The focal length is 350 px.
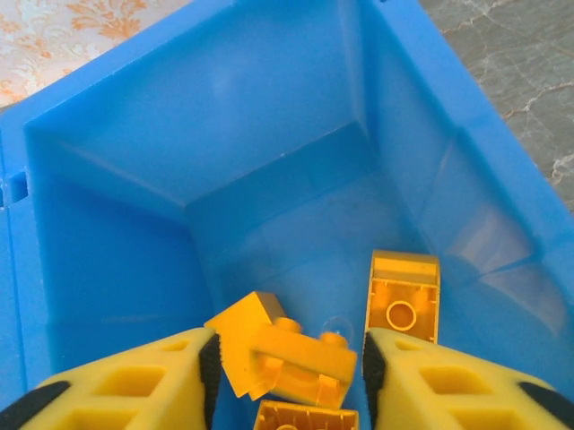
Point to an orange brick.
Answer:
(305, 358)

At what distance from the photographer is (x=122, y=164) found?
0.563ft

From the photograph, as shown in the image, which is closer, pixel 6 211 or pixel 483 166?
pixel 483 166

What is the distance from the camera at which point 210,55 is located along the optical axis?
5.37 inches

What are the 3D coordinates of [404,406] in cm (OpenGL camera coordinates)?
(2.1, -3.6, -6.4)

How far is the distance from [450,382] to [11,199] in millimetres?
148

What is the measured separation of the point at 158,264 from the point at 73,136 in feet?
0.230

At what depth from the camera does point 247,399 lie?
0.188 meters

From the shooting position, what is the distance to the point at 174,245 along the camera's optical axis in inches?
7.83

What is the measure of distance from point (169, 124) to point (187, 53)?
0.125ft

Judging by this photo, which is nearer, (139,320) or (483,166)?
(483,166)

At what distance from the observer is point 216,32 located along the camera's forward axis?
0.423ft

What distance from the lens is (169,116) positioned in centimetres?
15.6

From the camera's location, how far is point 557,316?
0.086 metres

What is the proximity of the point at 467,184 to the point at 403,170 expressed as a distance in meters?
0.067

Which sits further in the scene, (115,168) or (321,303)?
(321,303)

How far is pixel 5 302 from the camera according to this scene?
0.369ft

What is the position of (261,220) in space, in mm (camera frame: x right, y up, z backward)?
(-18, -5, -215)
